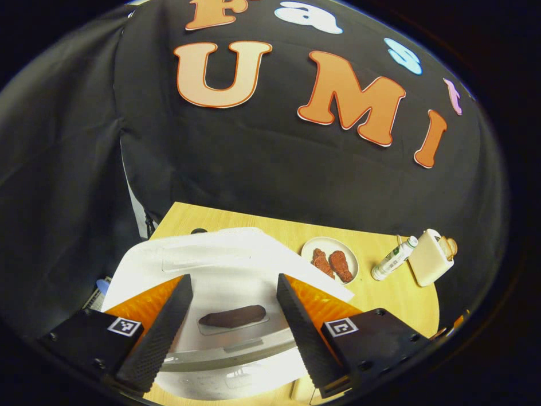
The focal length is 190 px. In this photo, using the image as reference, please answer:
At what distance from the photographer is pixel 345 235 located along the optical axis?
65.2cm

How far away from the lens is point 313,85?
16.94 inches

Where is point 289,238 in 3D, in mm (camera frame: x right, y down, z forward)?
(63, 129, 586)

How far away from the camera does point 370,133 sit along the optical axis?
51.2 centimetres

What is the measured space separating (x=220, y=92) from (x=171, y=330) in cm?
62.7

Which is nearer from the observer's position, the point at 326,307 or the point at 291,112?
the point at 326,307

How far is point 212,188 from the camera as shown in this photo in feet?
2.33

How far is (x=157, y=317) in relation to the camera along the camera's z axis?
70mm

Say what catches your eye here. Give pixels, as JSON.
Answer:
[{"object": "rice cooker", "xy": [222, 273]}]

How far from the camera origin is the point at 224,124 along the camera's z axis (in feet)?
1.76

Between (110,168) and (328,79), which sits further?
(110,168)

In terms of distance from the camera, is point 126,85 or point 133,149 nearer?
point 126,85

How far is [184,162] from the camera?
64.7 centimetres

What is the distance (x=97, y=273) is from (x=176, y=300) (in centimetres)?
88.2

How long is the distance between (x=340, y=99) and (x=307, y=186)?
0.37 m

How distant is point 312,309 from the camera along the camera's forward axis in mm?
95

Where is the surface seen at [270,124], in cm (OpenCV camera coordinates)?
(1.1, -27.9, 52.8)

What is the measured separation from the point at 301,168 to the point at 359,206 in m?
0.31
